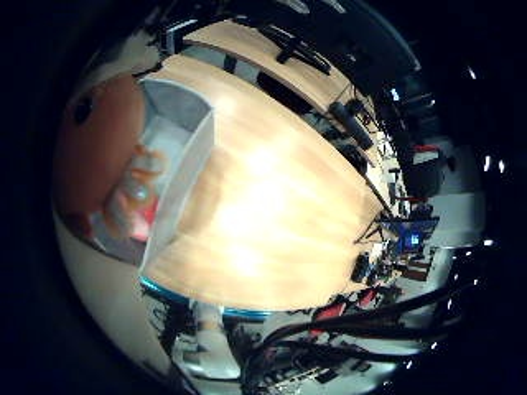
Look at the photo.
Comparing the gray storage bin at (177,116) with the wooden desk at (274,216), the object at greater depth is the wooden desk.
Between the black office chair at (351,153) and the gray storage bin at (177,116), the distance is 162.1 cm.
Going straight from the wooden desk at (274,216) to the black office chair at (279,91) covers 76.7 cm.
